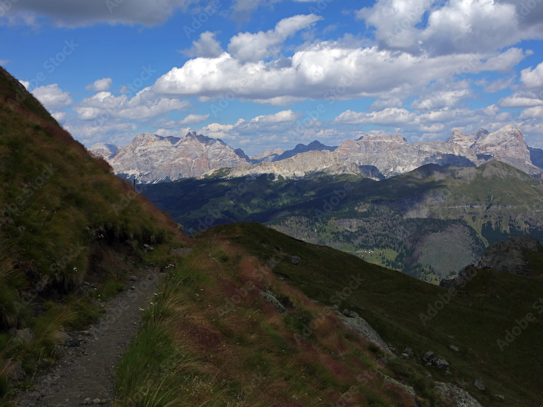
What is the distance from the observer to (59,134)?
29.6 m

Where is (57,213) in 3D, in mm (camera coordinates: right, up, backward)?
(-9497, -438, -15694)

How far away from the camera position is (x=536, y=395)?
64.4 meters

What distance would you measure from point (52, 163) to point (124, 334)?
12053 millimetres

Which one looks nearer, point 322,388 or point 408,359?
point 322,388

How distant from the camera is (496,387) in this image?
56.5 meters

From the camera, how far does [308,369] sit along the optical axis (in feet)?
48.6

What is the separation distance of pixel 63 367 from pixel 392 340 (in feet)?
175

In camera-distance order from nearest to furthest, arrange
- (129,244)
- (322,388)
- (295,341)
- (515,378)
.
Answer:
1. (322,388)
2. (295,341)
3. (129,244)
4. (515,378)

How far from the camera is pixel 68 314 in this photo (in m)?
12.0

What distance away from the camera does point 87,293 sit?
47.2ft

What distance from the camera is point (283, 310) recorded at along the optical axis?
2210cm

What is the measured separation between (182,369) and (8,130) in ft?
54.6

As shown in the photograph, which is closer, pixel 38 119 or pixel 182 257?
pixel 182 257

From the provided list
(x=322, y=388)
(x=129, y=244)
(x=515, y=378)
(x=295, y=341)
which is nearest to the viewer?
(x=322, y=388)

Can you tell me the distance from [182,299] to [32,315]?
4824 millimetres

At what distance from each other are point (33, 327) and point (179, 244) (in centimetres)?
1589

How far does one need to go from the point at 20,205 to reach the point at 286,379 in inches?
487

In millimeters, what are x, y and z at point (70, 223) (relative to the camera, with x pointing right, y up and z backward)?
(-9085, -916, -15956)

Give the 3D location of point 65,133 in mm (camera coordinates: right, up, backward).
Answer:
(-19717, 6712, -33724)

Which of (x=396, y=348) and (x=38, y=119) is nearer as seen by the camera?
(x=38, y=119)

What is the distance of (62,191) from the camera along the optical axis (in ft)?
58.9

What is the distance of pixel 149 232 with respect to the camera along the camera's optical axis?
23.9 m
